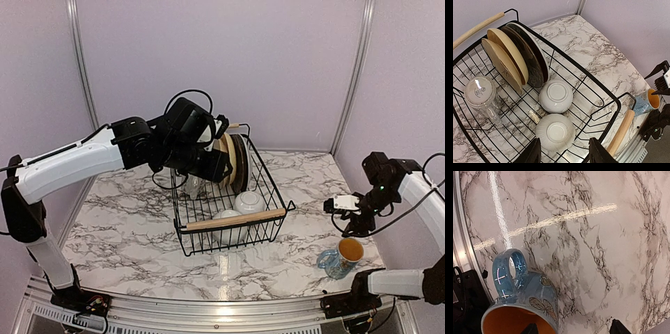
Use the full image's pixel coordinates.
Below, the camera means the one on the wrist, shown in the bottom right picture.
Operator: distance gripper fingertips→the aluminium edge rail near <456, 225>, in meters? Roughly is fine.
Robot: 0.26 meters
